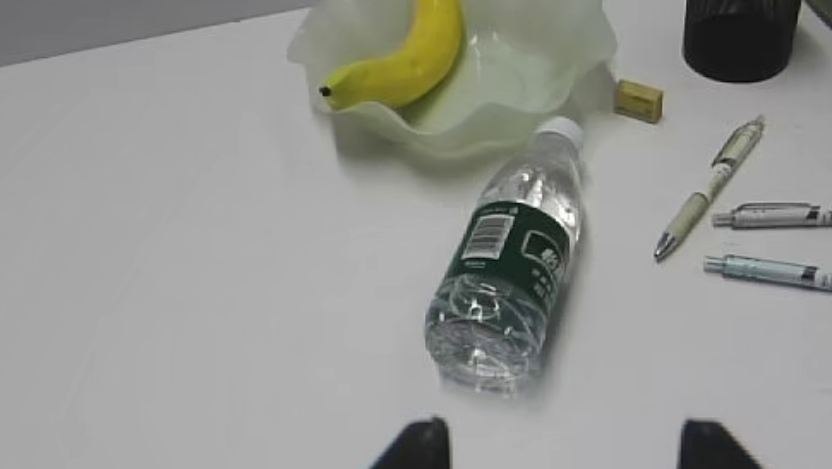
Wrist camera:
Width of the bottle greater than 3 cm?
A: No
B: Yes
B
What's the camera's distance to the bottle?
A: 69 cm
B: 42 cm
B
